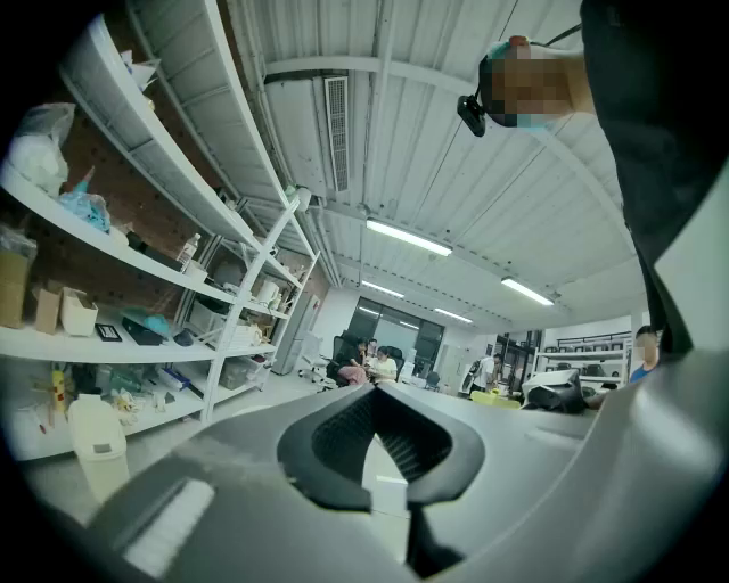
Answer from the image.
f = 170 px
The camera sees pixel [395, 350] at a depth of 2.87 metres.
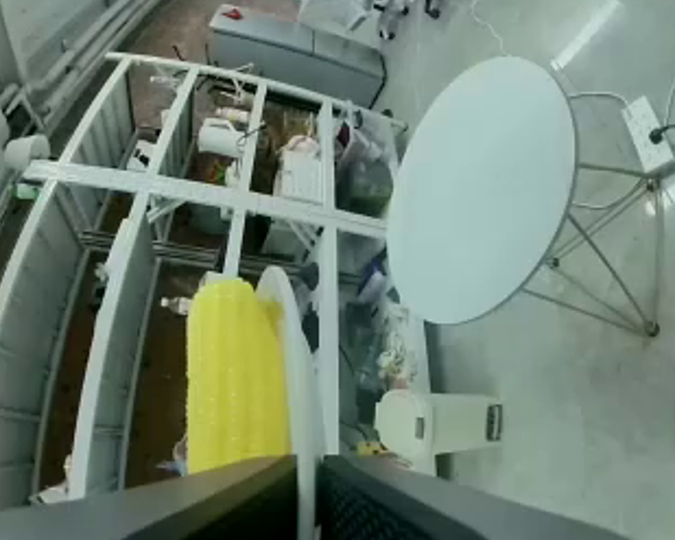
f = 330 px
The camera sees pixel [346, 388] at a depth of 1.68 metres.
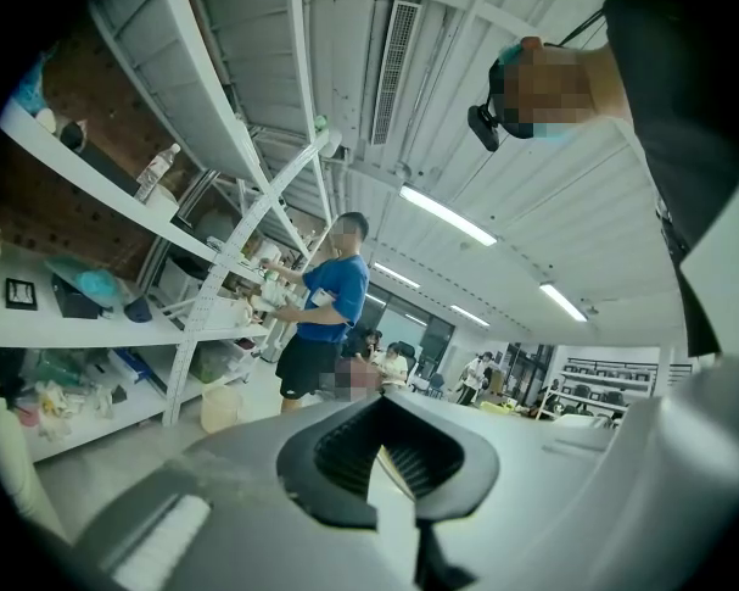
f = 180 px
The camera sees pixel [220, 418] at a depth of 0.76 metres.
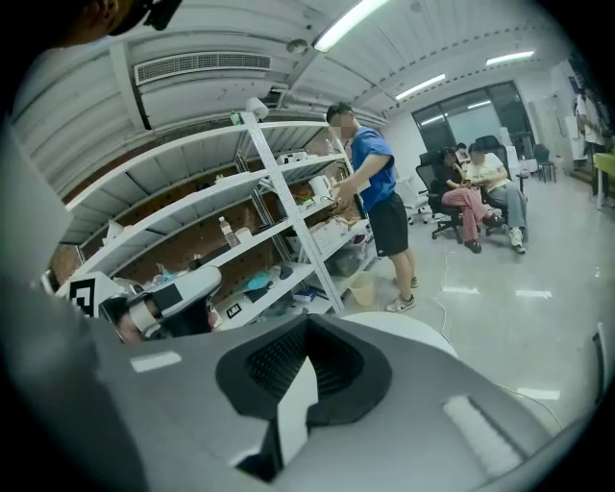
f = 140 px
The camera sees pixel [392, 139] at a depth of 3.29 metres.
